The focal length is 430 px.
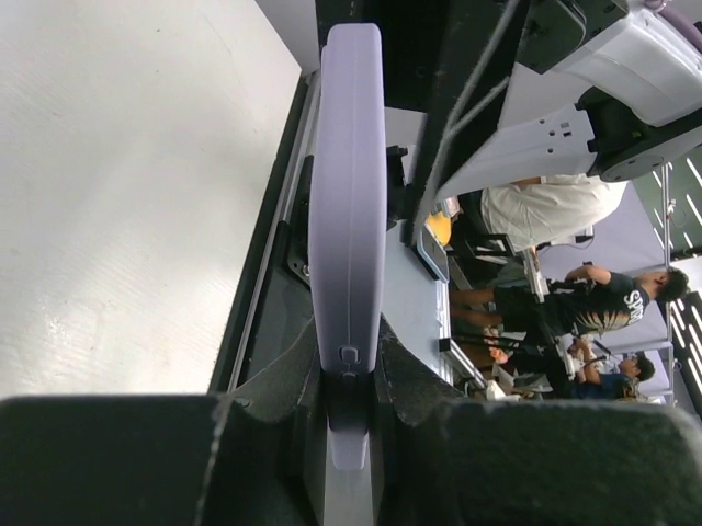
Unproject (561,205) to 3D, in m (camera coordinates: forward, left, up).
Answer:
(1.965, -0.954, 0.297)

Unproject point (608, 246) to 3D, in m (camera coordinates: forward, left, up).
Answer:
(3.788, -2.263, 0.213)

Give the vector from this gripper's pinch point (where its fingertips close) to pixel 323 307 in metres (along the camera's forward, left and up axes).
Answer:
(-0.073, 0.004, 0.011)

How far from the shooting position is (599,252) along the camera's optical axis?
12.486ft

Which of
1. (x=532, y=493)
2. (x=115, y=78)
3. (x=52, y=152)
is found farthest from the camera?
(x=115, y=78)

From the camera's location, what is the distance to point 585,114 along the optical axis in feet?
1.399

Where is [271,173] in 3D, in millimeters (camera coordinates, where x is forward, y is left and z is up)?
(521, 99, 117)

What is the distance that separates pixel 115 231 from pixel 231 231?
0.419ft

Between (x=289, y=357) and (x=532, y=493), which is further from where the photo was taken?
(x=289, y=357)

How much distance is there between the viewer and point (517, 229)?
210.4 cm

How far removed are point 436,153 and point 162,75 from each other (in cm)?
36.1

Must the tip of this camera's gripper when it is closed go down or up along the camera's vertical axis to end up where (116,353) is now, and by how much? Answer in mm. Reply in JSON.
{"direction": "down", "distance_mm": 41}

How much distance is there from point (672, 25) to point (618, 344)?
440.9 centimetres

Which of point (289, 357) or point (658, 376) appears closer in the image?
point (289, 357)

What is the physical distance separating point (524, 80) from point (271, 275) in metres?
0.507

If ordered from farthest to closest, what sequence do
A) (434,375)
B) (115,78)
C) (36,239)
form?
(115,78) → (36,239) → (434,375)

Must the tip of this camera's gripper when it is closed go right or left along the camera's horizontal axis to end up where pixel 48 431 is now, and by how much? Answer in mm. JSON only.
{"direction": "left", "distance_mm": 21}

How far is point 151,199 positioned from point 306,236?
209 mm

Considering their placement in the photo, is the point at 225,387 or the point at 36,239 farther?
the point at 225,387

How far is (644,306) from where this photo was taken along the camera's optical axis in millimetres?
2966

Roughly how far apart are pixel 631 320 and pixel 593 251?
0.996 meters

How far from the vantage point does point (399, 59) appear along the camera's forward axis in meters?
0.172

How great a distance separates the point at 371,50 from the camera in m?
0.084

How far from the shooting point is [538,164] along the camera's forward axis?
0.442 meters

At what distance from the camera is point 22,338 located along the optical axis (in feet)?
0.822

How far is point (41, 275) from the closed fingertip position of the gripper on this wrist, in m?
0.227

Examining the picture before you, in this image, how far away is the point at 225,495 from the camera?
0.128 ft
